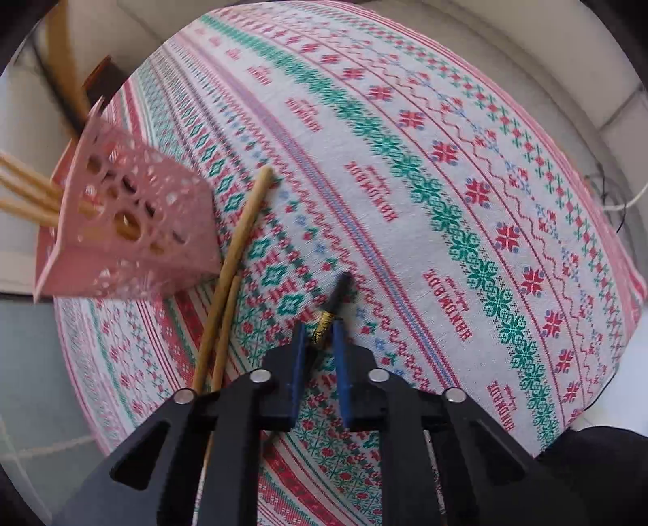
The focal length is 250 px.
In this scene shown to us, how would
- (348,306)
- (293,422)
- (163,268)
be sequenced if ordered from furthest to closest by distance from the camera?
(348,306), (163,268), (293,422)

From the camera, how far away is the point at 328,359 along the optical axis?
0.386ft

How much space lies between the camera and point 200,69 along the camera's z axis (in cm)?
17.7

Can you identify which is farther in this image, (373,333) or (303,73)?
(303,73)

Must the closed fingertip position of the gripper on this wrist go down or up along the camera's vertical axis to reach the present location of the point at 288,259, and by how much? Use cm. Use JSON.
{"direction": "up", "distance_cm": 4.0}

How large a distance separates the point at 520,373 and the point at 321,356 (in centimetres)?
10.8

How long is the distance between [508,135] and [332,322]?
0.15 metres

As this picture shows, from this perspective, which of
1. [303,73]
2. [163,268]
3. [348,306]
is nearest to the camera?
[163,268]

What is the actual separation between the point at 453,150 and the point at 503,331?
97mm

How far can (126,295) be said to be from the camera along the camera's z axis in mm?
113

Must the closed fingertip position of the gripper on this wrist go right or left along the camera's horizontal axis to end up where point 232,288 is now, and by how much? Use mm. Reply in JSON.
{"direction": "left", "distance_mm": 49}

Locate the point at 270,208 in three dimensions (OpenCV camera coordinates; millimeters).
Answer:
(-27, -32, 134)

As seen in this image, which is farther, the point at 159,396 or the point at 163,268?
the point at 159,396

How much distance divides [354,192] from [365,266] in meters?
0.04

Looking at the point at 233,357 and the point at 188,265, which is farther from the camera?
the point at 233,357

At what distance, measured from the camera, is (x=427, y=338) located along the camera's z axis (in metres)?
0.11

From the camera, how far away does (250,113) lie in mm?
147

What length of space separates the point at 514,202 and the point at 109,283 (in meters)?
0.20

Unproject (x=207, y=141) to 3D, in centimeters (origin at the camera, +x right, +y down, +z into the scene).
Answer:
(-8.3, -9.4, 15.5)

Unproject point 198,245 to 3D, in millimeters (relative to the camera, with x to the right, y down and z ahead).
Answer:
(-64, -11, 121)

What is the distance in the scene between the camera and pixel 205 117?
160mm

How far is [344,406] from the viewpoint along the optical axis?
0.229ft

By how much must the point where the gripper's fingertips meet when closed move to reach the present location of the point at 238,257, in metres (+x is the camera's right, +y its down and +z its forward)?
(-0.046, -0.042, 0.004)

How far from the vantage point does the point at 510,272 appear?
0.319 ft

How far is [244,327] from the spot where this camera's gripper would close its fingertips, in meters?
0.04

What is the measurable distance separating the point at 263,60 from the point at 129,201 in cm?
16.8

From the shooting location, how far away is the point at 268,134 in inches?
5.52
